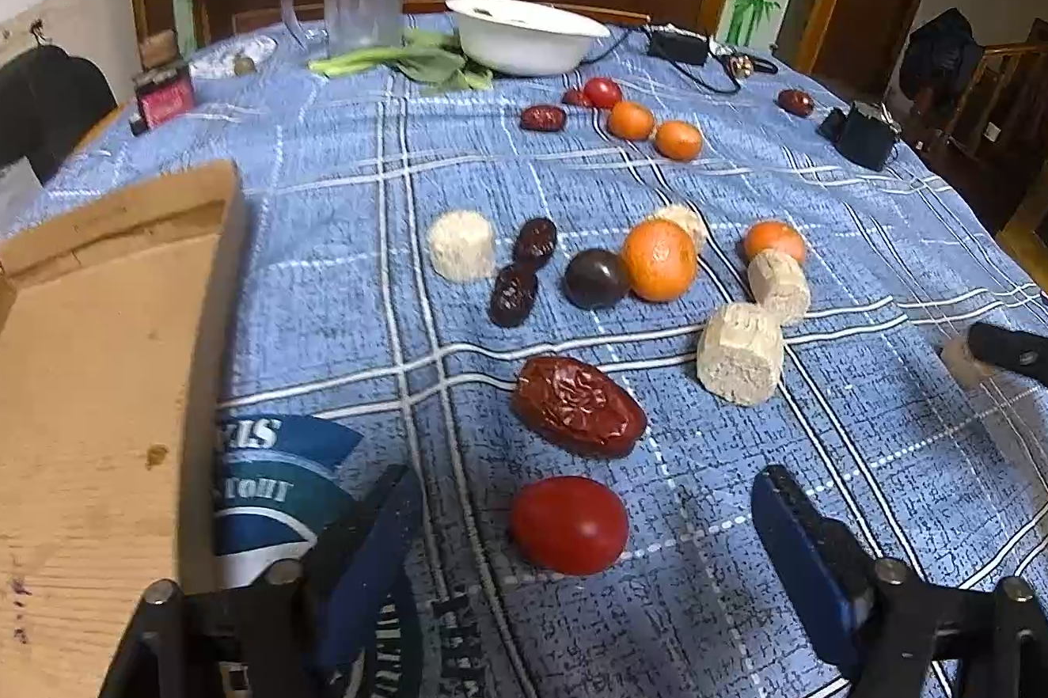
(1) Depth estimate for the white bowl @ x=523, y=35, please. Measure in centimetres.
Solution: About 33.5 centimetres
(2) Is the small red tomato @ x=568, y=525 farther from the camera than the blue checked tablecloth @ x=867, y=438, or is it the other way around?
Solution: The blue checked tablecloth
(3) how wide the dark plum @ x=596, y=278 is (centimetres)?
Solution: About 2.7 centimetres
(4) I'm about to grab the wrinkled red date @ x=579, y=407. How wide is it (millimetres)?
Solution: About 28 millimetres
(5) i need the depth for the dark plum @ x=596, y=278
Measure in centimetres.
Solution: About 19.6 centimetres
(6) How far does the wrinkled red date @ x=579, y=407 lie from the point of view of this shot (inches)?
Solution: About 6.0 inches
